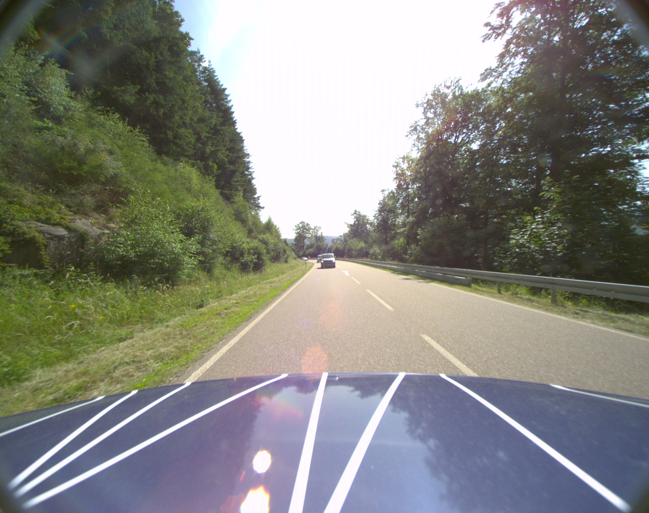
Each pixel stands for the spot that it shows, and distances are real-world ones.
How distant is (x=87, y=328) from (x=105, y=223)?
18.6 ft

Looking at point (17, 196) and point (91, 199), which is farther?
point (91, 199)

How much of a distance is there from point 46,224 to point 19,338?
396 cm

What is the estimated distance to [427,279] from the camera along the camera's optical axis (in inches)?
547

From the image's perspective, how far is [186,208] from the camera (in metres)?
11.3

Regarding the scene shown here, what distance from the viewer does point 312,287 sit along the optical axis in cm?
1226

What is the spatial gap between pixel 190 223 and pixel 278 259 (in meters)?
19.1

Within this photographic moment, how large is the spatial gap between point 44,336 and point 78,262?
3.77 m

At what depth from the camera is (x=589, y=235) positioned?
27.7 feet

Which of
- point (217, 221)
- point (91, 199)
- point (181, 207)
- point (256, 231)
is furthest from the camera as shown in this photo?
point (256, 231)

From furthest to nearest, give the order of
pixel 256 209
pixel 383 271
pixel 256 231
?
pixel 256 209, pixel 256 231, pixel 383 271

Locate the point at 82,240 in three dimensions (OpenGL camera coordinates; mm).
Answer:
(-7443, 583, -6971)

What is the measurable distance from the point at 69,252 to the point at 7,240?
115 cm

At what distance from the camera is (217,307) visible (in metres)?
8.03

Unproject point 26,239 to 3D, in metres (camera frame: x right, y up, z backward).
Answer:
(-7.69, 0.50, -5.85)

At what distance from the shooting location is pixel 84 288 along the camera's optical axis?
6381 millimetres

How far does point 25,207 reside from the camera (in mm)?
6389

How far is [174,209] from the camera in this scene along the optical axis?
12.0 metres

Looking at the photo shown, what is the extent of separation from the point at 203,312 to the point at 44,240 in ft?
14.5

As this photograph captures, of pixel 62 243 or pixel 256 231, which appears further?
pixel 256 231

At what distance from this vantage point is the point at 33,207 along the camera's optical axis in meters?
6.52

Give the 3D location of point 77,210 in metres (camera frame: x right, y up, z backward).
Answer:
(-8.69, 1.69, -7.98)

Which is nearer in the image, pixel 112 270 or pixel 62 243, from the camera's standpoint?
pixel 62 243
